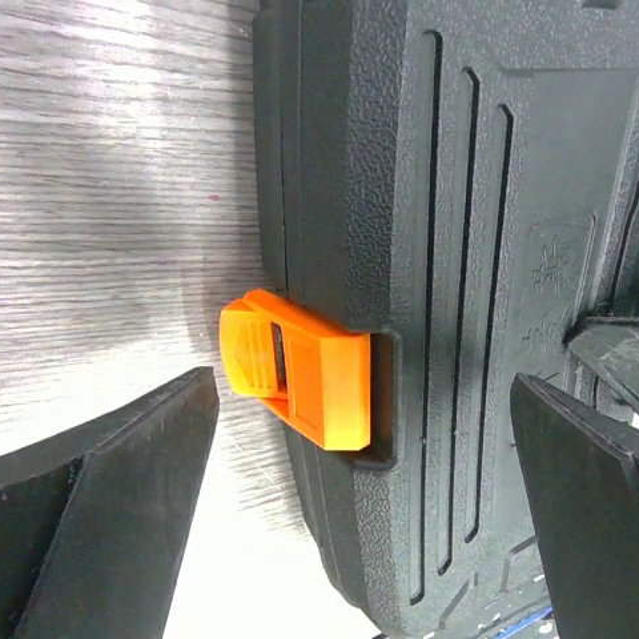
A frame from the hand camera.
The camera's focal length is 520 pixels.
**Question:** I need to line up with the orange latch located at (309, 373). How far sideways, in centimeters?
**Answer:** 1.4 cm left

